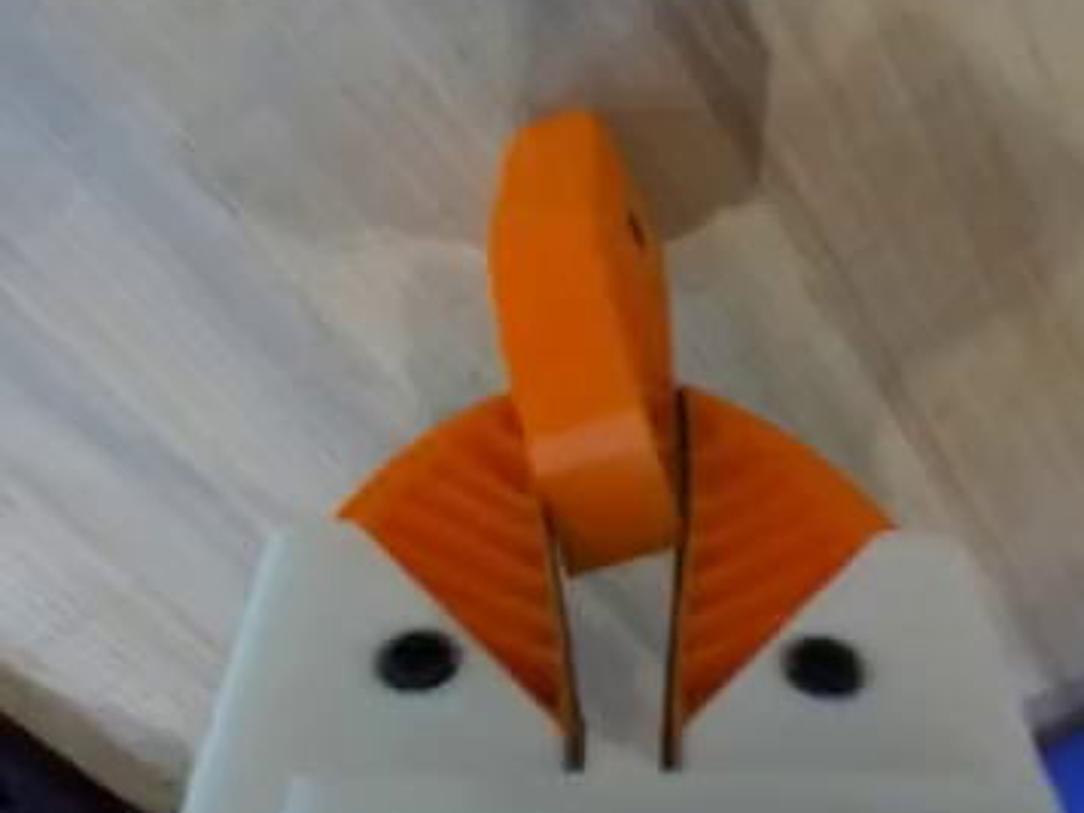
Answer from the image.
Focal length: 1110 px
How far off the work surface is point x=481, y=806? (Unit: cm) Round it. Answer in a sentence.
Measured up from the work surface, point x=481, y=806 is at 16 cm.
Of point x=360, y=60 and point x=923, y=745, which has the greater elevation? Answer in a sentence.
The one that's higher is point x=923, y=745.
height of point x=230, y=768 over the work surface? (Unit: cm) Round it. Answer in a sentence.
Point x=230, y=768 is 15 cm above the work surface.
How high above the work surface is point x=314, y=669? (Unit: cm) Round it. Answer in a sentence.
Relative to the work surface, the height of point x=314, y=669 is 14 cm.
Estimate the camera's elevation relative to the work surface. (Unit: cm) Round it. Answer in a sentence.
The camera is 22 cm above the work surface.
